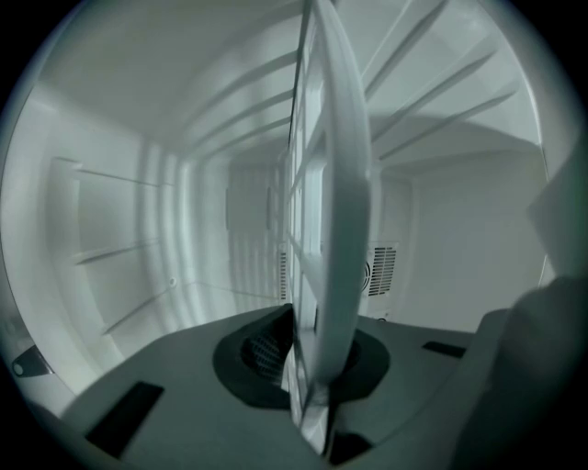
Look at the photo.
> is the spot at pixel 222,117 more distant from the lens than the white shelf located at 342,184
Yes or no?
yes
